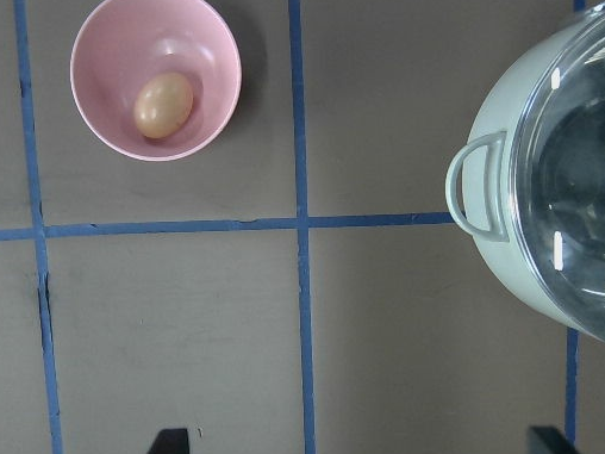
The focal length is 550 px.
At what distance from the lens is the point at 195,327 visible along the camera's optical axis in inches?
19.91

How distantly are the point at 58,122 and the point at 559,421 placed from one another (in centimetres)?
52.7

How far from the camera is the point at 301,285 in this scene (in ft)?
1.632

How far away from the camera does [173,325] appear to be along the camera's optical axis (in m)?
0.507

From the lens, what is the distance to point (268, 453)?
0.512 meters

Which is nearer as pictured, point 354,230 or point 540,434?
point 540,434

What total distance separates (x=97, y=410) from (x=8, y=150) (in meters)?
0.252

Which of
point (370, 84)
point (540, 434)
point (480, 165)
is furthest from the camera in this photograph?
point (370, 84)

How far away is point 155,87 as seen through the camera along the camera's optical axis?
45.9 centimetres

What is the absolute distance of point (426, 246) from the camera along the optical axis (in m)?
0.488

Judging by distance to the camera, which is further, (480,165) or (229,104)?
(229,104)

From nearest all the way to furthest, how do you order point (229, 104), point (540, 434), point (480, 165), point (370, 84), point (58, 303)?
point (540, 434), point (480, 165), point (229, 104), point (370, 84), point (58, 303)

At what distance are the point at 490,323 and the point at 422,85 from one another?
0.721ft

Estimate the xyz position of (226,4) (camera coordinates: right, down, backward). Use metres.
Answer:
(-0.065, -0.192, -0.481)

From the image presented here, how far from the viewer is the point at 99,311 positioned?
509 mm

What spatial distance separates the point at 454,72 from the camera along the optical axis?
0.475m

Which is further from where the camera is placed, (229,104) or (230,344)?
(230,344)

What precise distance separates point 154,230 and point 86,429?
20.2 centimetres

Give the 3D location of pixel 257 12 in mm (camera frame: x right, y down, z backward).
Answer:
(-38, -185, -480)

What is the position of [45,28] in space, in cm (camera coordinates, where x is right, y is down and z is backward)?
(-22.5, -17.4, -49.1)

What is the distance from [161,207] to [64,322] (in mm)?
141

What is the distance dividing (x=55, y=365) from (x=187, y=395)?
0.416 feet

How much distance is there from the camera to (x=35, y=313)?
513 mm
